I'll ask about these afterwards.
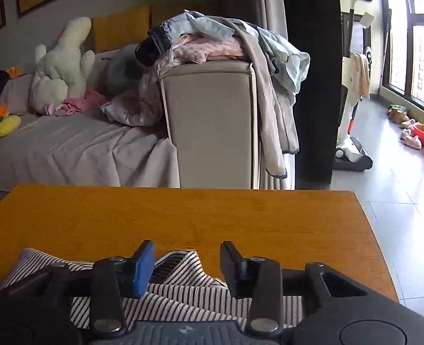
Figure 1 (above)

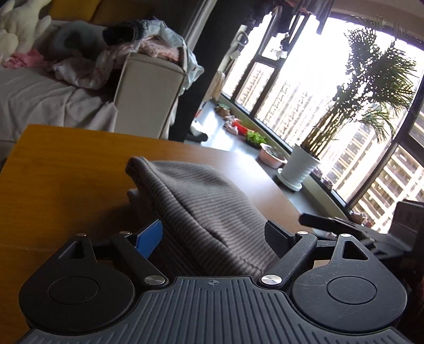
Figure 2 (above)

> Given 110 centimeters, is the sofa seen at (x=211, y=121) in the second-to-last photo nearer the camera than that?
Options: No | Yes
Yes
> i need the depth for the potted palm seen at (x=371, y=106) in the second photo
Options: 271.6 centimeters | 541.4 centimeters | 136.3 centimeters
136.3 centimeters
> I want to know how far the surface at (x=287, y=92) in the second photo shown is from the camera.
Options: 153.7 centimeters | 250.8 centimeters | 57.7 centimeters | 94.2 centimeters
250.8 centimeters
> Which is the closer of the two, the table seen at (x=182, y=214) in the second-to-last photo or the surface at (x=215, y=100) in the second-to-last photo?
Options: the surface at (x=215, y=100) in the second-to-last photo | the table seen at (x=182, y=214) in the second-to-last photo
the table seen at (x=182, y=214) in the second-to-last photo
